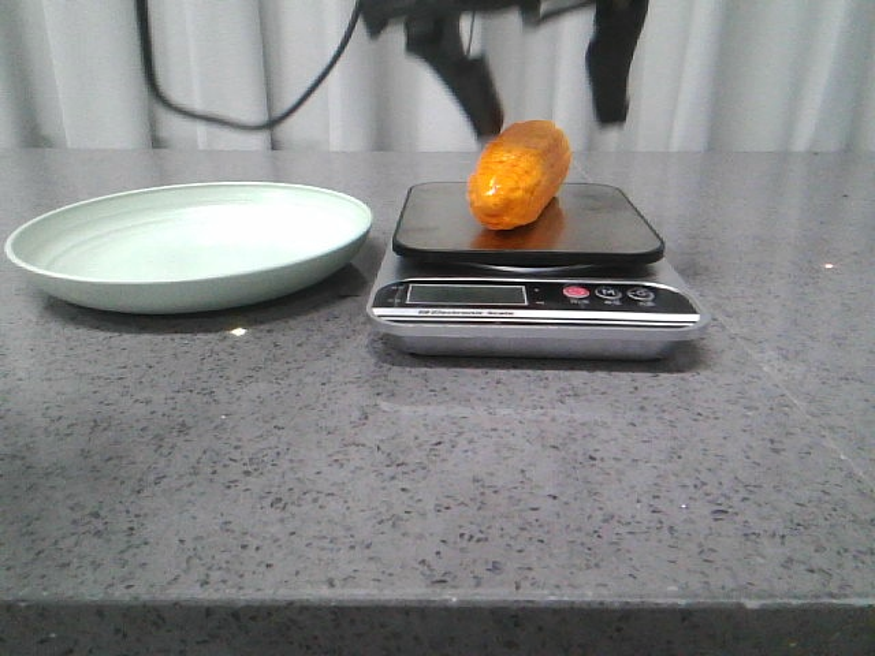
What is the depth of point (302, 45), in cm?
76.5
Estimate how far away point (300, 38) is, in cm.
76.4
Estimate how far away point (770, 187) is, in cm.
82.0
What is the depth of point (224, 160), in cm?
76.7
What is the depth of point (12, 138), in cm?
77.2
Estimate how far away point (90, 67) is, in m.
0.730
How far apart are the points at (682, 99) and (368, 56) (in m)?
0.351
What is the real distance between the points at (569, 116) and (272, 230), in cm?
41.5
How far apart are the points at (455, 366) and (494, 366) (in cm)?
1.7
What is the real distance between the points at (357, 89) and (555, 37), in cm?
22.4
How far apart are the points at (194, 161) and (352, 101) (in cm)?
21.7
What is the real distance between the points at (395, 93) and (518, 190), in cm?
54.8
